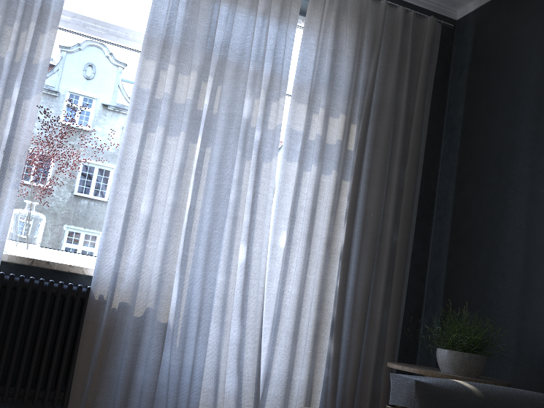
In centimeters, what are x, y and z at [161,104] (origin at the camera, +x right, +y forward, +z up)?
(-59, 348, 54)

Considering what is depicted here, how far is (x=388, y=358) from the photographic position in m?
3.77

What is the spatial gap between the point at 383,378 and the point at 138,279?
60.3 inches

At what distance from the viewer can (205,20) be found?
3626 millimetres

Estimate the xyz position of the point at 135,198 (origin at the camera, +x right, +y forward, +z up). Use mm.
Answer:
(-700, 3333, 30)

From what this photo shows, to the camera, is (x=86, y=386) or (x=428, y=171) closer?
(x=86, y=386)

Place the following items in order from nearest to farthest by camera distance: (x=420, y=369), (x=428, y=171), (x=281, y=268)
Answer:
1. (x=420, y=369)
2. (x=281, y=268)
3. (x=428, y=171)

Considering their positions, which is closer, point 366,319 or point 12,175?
point 12,175

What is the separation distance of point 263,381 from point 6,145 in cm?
179

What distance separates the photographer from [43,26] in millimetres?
3266

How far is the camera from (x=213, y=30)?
11.8 ft

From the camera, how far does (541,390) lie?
10.2 feet

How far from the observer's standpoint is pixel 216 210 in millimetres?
3485

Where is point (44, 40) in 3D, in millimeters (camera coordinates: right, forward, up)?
(-1147, 3270, 824)

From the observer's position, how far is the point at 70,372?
320 centimetres

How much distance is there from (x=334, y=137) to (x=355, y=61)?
52cm

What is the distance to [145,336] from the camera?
333cm

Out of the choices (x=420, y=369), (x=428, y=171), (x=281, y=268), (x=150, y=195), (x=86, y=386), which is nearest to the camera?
(x=420, y=369)

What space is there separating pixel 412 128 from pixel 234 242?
1.38m

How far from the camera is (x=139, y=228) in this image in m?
3.37

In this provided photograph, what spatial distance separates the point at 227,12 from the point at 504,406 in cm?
249

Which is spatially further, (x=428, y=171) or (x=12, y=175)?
(x=428, y=171)

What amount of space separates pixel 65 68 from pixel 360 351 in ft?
7.65
